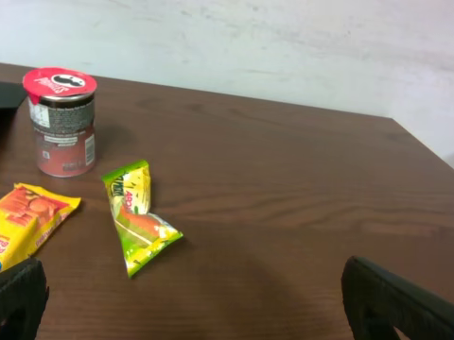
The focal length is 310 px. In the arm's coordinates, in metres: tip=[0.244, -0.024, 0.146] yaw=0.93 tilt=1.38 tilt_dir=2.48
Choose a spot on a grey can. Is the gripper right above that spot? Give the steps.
Grey can: at (63, 120)
Going straight down, the gripper lands: below the image
Offset right in the image ≈ -0.117 m
Offset up in the image ≈ 0.217 m
Image right, in the arm's axes = (cos(yaw), sin(yaw)) = (cos(0.93), sin(0.93)) = (0.598, 0.802)
Image up, in the arm's axes = (-sin(yaw), cos(yaw)) = (-0.802, 0.598)
Move = offset right × image right + offset up × image up = -0.117 × (0.598, 0.802) + 0.217 × (-0.802, 0.598) = (-0.244, 0.036) m
Goal = tip + move = (0.244, -0.024) + (-0.244, 0.036) = (0.000, 0.012) m
Distance to move = √((-0.244)² + 0.036²) = 0.247 m
Lined up (within 0.02 m)? 0.247 ≥ 0.02, so no
